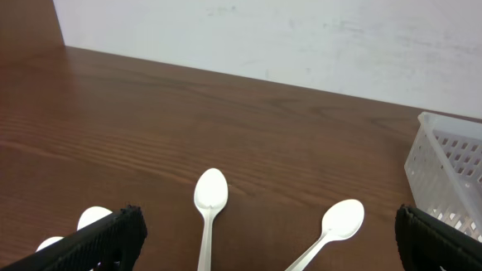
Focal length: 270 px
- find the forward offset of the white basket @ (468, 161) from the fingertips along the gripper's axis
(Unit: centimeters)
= 25.2
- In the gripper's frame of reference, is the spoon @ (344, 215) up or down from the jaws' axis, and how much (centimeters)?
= down 15.2
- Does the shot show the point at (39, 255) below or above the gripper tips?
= below
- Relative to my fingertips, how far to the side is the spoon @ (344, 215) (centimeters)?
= right 8.8
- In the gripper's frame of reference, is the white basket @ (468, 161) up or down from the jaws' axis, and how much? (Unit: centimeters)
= down 14.2
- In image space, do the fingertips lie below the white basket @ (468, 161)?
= yes
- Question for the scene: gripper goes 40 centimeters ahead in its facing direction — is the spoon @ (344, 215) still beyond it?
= no
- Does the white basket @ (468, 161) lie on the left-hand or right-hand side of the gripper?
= right
